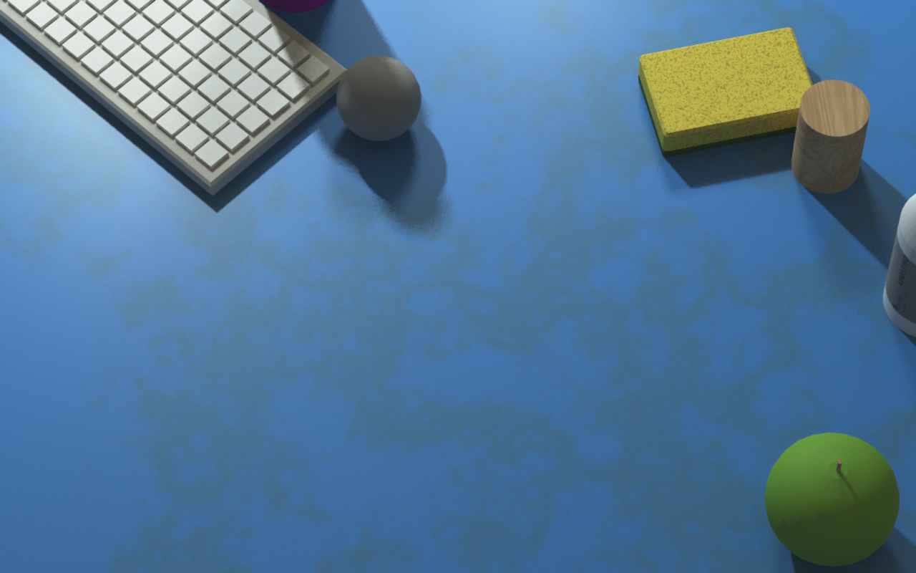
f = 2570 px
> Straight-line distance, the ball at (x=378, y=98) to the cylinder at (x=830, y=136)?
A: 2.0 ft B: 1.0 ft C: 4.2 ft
B: 1.0 ft
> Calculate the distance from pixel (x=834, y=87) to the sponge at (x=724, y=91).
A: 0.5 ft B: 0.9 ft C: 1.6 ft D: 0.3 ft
D: 0.3 ft
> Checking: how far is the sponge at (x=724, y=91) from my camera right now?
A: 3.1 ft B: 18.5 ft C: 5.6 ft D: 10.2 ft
C: 5.6 ft
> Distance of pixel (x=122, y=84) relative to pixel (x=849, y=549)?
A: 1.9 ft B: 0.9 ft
A: 1.9 ft
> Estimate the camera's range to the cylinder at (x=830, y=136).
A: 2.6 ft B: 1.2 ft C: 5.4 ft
C: 5.4 ft
